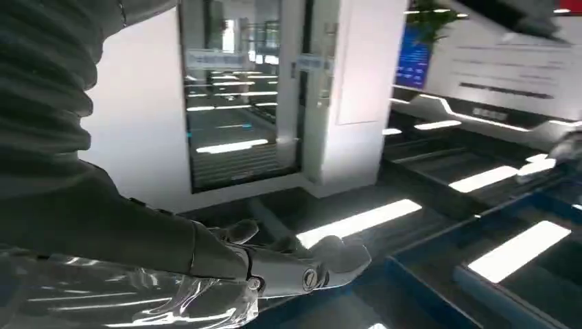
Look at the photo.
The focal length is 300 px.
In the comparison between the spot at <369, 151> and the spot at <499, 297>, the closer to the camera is the spot at <499, 297>.
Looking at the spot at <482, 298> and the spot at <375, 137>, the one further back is the spot at <375, 137>.
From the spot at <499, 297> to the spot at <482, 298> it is 0.12 m.
